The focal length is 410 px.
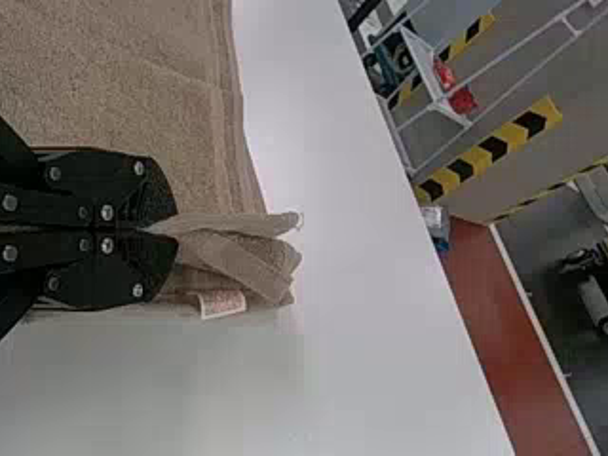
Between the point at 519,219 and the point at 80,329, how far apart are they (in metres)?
3.70

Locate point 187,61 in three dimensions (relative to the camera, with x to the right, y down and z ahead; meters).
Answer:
(-0.088, -0.126, 0.314)

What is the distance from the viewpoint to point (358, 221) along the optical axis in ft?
1.24

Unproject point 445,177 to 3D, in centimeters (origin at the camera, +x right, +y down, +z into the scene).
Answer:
(74.4, -26.5, 213.9)

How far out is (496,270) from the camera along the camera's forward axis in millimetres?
2573

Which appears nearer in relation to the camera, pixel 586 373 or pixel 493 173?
pixel 493 173

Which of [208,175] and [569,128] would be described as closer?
[208,175]

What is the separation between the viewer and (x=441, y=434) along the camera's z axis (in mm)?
311

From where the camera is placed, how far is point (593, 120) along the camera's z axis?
1.86 metres

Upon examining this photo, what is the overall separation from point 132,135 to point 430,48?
220.6cm

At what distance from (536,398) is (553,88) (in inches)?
61.21

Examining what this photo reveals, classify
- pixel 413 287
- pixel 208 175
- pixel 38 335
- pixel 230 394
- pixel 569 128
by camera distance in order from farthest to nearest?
pixel 569 128 → pixel 413 287 → pixel 208 175 → pixel 230 394 → pixel 38 335

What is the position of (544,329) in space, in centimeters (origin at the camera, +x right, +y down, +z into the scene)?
(154.6, 65.4, 259.0)

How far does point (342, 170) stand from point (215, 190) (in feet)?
0.55

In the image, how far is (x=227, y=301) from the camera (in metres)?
0.24

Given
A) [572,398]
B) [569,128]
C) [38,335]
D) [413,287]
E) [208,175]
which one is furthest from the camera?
[572,398]

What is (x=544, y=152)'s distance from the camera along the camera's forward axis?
2.03 m

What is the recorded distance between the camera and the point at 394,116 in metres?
2.43

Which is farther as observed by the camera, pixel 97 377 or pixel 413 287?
pixel 413 287

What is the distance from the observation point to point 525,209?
11.806 feet

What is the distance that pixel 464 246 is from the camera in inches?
96.77

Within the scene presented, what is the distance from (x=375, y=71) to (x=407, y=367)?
8.732 feet

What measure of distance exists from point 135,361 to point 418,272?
0.28 metres
